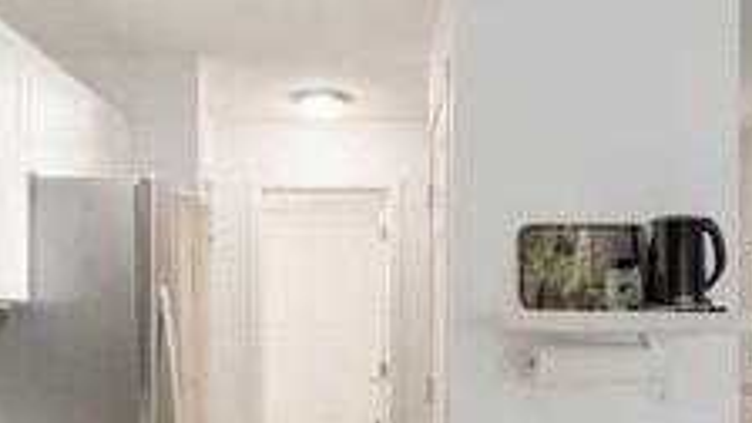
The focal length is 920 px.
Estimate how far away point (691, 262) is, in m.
2.45
